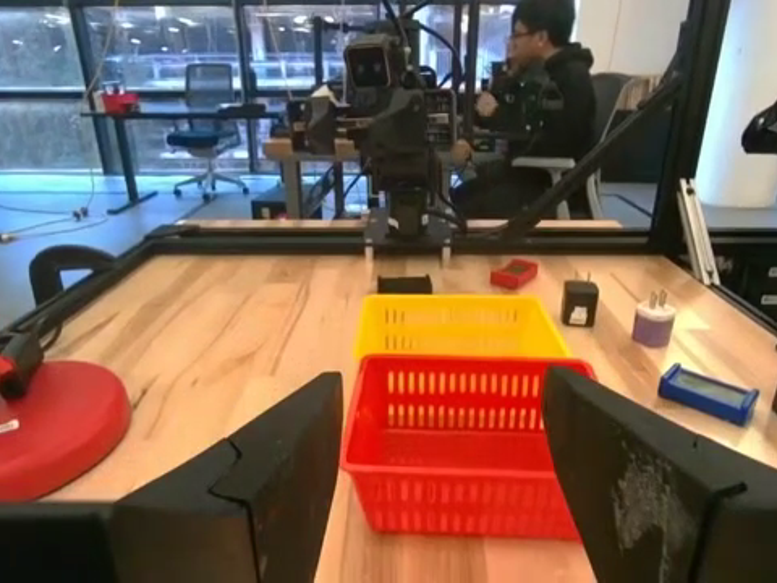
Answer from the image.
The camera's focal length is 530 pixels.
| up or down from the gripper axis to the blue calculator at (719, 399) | down |
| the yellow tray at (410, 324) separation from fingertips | 35.5 centimeters |
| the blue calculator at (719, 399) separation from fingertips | 36.6 centimeters |
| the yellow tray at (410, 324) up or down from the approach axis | down |
